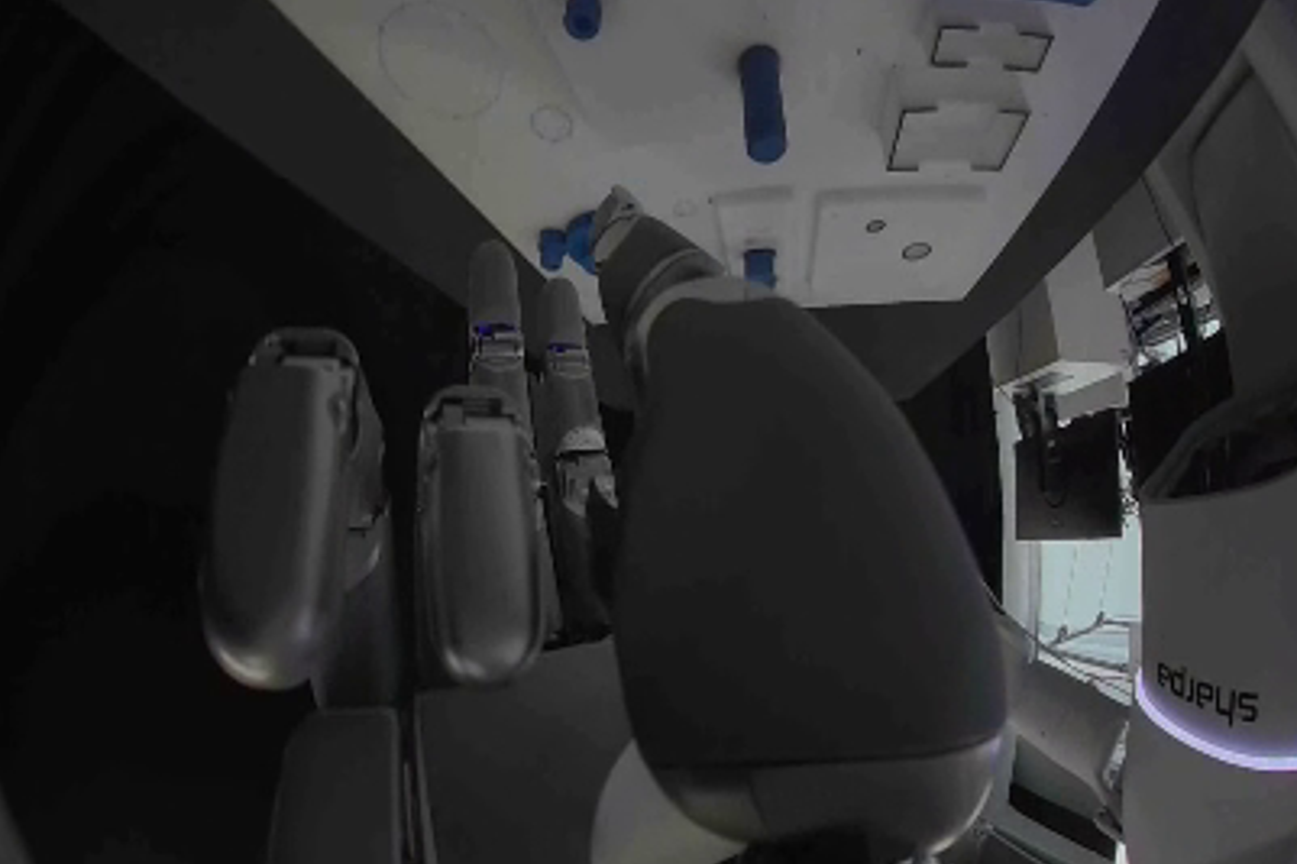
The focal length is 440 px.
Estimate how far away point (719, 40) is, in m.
0.150
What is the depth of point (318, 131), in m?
0.206
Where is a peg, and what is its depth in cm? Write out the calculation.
Pixel: (761, 95)
Endpoints: (756, 46), (767, 162)
Size in the image = sqrt((767 - 756)^2 + (162 - 46)^2) = 117 px
True size: about 4.2 cm
Depth = focal length * true size / size in the image = 440 * 4.2 / 117 = 15.8 cm
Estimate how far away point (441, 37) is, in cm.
16.1
